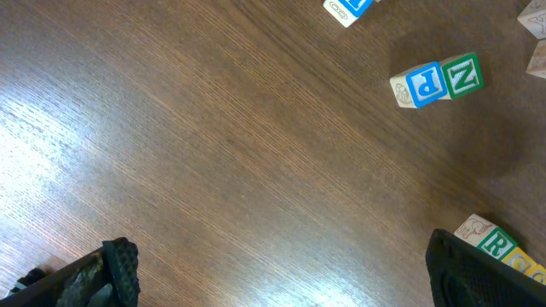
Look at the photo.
To nest the blue-faced cube near column 418, row 85 onto the plain wooden cube near column 531, row 18, which horizontal direction must the blue-faced cube near column 418, row 85 move as the camera sees it: right or left?
[A] right [B] left
Answer: A
If the camera wanted to lean toward the blue-faced cube near column 418, row 85, which way would it lean, left or right?
[A] right [B] left
Answer: A
To close the horizontal gap between the plain wooden cube near column 531, row 18 and the gripper by moving only the gripper, should it be shifted left or right?
[A] right [B] left
Answer: A
If the photo is revealed on screen with a downward wipe, which of the plain wooden cube near column 531, row 18 or the blue-faced cube near column 418, row 85 shows up first?
[A] the blue-faced cube [B] the plain wooden cube
Answer: B
